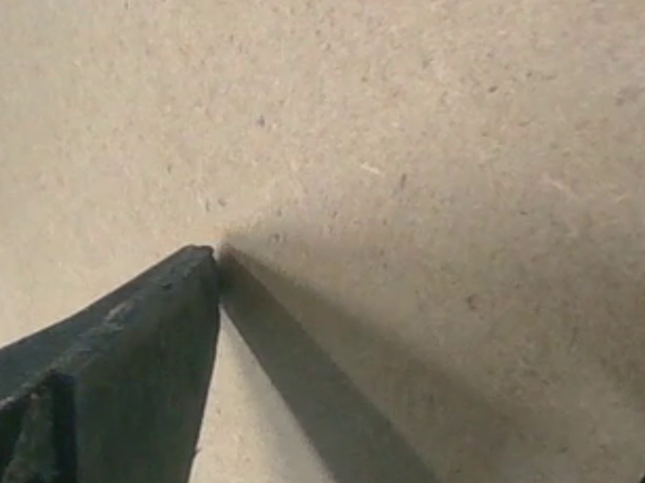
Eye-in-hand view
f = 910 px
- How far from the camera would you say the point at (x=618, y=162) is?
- 9.9 cm or so.
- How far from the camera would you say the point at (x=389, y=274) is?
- 13.3 cm or so.
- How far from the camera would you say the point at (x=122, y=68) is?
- 17.8 cm or so.
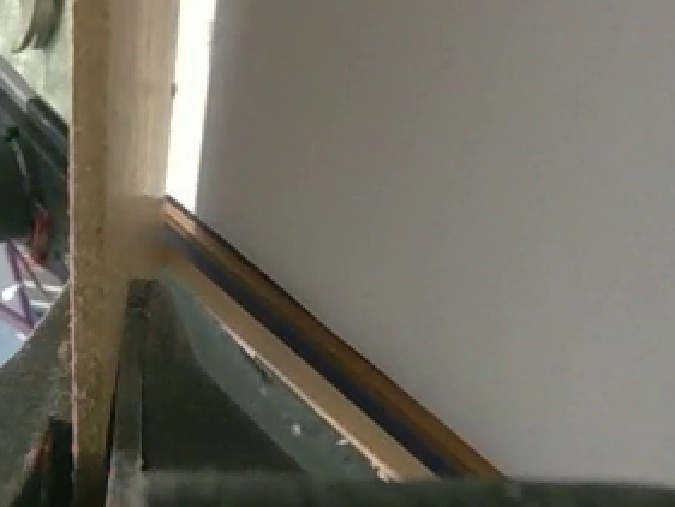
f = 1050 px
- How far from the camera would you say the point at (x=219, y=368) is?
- 10.7 cm or so.
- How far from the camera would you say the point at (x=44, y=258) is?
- 58.5 cm or so.
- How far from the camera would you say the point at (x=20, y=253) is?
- 63.1 cm or so.
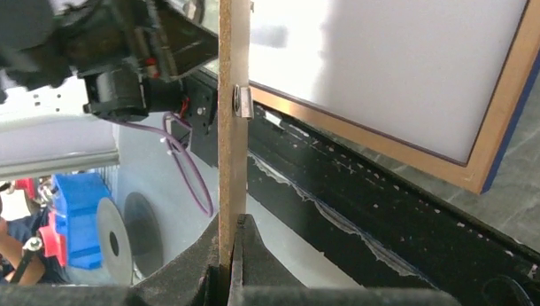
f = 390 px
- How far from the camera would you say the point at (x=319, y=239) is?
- 43.0 cm or so.
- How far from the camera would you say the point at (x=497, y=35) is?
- 28.2 cm or so.
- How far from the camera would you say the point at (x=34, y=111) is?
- 48.8 cm or so.
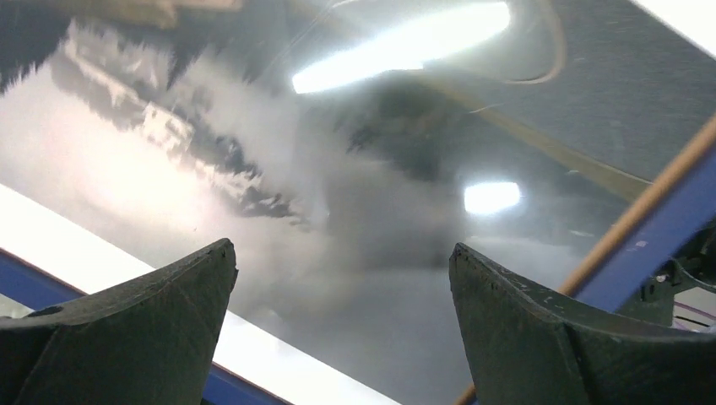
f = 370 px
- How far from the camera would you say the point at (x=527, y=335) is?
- 8.1 cm or so.
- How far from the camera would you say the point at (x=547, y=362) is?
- 7.2 cm or so.
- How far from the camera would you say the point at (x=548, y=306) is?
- 8.2 cm or so.
